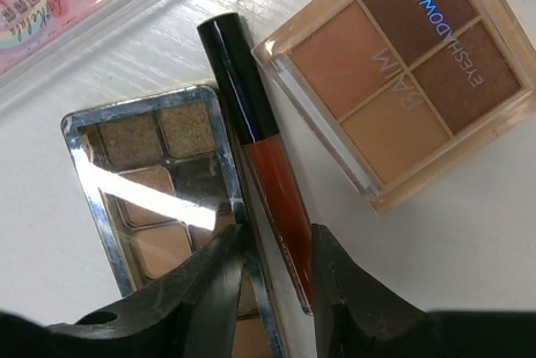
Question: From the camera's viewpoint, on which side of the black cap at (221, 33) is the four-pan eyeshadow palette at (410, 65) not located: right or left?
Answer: left

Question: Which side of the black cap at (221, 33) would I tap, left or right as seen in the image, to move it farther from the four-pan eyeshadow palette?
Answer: right

